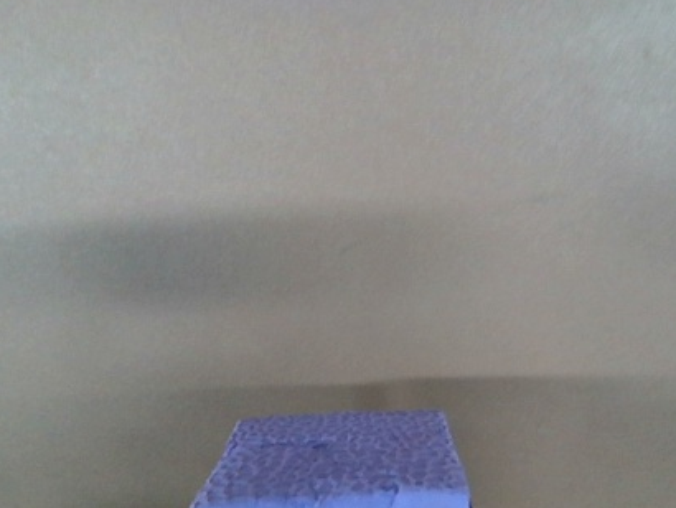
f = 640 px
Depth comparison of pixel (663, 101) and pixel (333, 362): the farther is pixel (333, 362).
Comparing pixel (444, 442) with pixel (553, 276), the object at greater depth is pixel (553, 276).
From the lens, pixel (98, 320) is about 243 mm away.
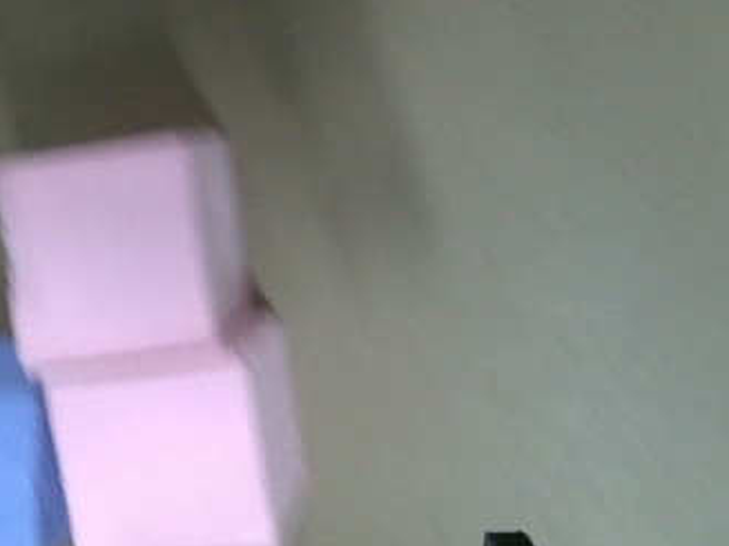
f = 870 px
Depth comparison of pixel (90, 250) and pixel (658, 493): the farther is pixel (658, 493).
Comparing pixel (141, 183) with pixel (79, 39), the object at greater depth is pixel (79, 39).
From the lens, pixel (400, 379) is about 306 mm away.
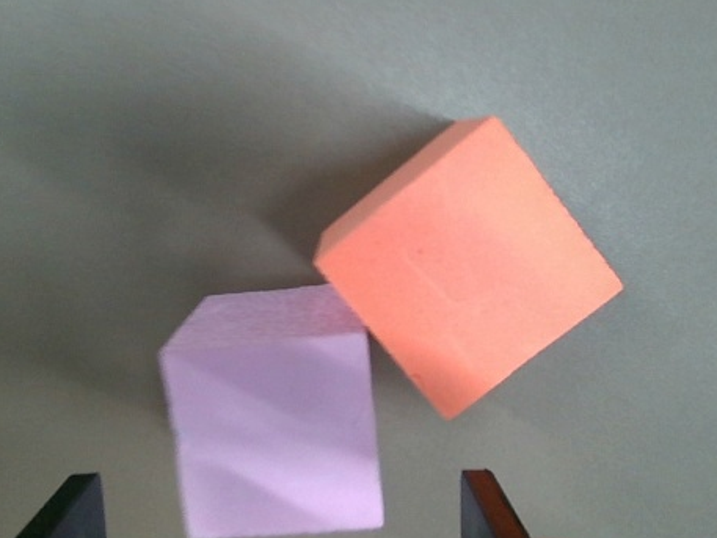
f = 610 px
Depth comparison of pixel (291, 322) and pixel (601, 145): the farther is pixel (601, 145).
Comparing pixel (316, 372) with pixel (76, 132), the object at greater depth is pixel (76, 132).
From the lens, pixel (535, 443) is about 238 mm away.
